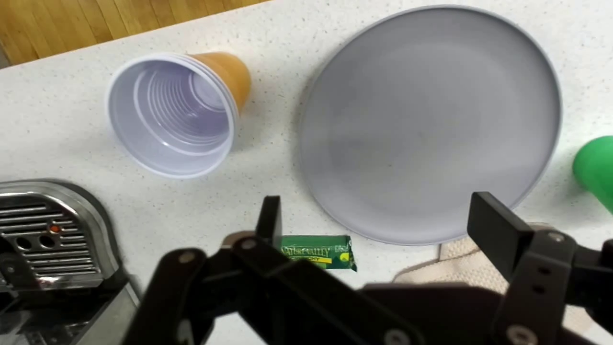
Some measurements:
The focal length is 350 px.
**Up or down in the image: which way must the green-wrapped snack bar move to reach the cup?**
Up.

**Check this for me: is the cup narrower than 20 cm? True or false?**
True.

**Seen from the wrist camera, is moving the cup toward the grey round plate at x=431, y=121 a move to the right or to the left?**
Right.

